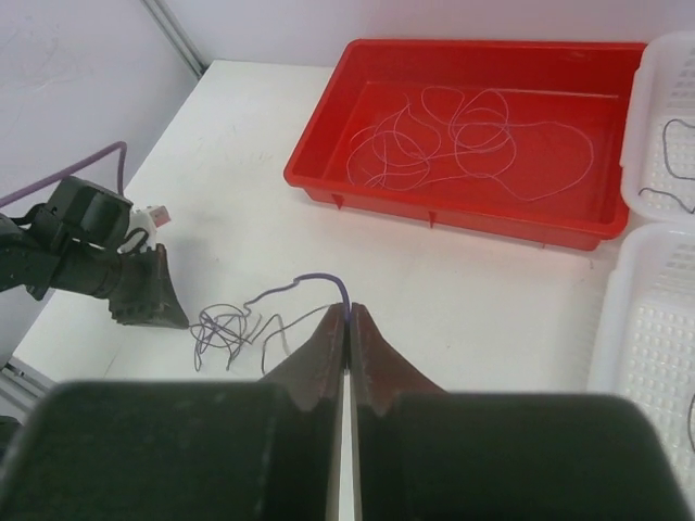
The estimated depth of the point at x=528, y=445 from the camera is 1.2 in.
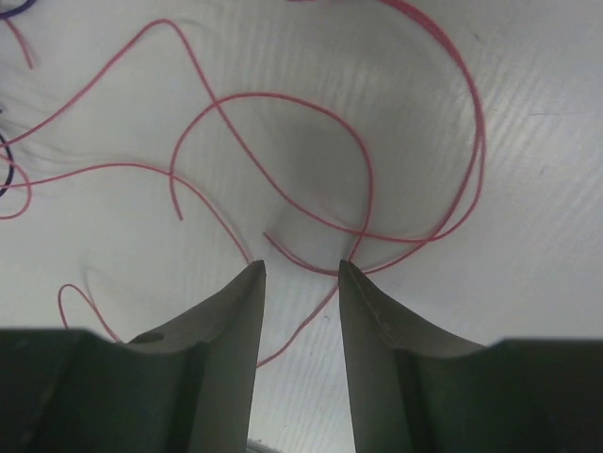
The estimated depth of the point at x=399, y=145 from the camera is 5.6 in.
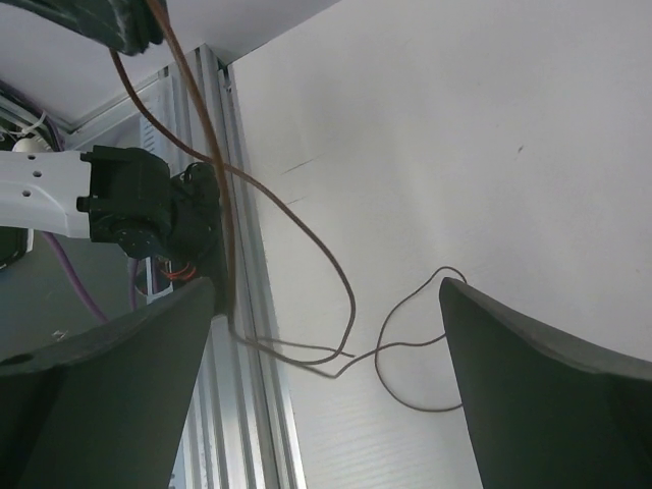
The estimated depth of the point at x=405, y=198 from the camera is 15.2 in.
